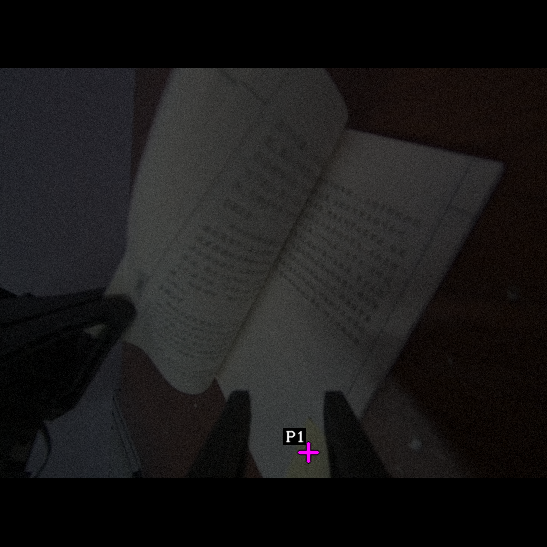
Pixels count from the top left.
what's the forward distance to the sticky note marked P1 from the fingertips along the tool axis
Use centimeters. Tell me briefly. That'd be 1.2 cm.
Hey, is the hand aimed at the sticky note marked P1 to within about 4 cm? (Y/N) N
